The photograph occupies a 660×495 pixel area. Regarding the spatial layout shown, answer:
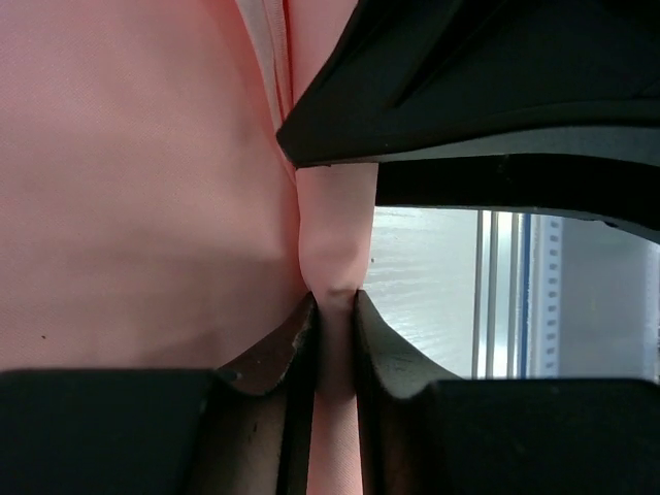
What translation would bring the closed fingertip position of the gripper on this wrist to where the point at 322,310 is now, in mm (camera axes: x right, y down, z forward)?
(-3, 2, -15)

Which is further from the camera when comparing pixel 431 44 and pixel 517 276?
pixel 517 276

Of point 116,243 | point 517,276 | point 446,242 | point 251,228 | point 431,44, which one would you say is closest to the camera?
point 431,44

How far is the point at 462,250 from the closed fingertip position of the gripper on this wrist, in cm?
10.8

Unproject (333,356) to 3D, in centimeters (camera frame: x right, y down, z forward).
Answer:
(-0.1, 3.6, 13.5)

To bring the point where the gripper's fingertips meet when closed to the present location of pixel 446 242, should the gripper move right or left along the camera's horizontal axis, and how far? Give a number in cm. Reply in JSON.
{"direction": "right", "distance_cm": 6.0}

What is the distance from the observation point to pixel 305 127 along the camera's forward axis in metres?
0.104

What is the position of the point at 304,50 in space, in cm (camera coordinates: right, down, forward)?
(-1.0, -6.7, 13.5)

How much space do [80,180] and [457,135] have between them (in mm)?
90

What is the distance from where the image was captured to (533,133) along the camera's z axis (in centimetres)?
7.1

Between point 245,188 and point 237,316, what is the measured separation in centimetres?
4.2

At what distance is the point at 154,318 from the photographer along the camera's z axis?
112 millimetres

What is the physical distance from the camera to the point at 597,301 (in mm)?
395

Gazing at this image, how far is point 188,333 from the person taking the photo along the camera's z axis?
0.391ft

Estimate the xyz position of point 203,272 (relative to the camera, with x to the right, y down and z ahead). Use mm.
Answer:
(-40, 7, 122)

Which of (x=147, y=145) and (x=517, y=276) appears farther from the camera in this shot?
(x=517, y=276)

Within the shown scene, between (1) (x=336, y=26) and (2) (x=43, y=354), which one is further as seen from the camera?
(1) (x=336, y=26)

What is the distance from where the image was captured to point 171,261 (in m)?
0.116

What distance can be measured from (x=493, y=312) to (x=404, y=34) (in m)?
0.203

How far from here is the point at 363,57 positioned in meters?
0.096

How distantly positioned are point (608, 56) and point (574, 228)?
33.1 centimetres

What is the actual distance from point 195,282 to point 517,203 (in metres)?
0.101

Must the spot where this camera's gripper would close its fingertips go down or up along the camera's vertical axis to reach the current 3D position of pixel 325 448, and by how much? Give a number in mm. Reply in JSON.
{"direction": "down", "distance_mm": 51}

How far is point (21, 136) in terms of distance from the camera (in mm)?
91

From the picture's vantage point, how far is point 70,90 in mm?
98

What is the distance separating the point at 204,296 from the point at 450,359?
0.487ft

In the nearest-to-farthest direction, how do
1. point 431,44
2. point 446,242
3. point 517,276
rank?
1. point 431,44
2. point 446,242
3. point 517,276
